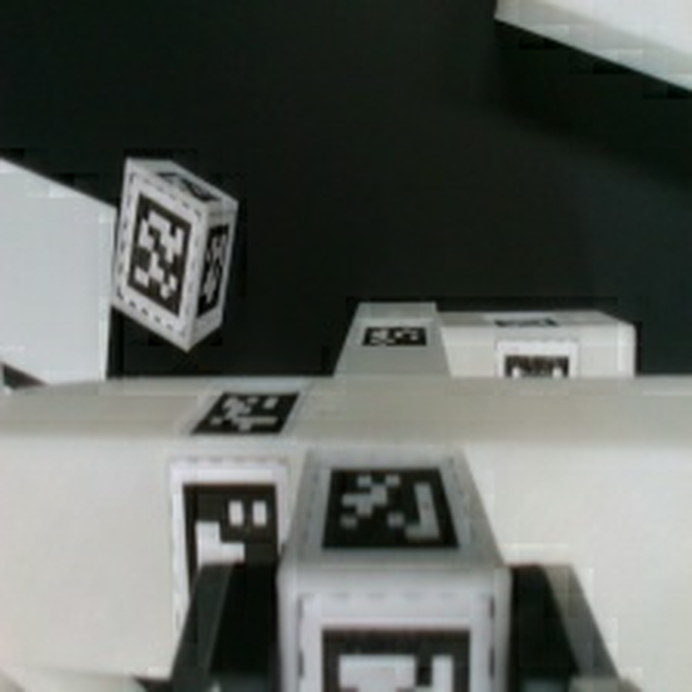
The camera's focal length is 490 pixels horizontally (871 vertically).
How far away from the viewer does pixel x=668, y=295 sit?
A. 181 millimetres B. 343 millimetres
A

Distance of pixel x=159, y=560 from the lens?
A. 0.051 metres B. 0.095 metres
B

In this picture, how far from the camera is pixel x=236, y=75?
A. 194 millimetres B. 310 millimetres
A

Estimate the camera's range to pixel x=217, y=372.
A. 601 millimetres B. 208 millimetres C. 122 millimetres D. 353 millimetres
B

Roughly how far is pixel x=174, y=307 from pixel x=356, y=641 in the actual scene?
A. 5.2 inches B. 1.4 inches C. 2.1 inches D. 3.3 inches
A

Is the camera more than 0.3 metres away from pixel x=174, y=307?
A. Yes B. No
B

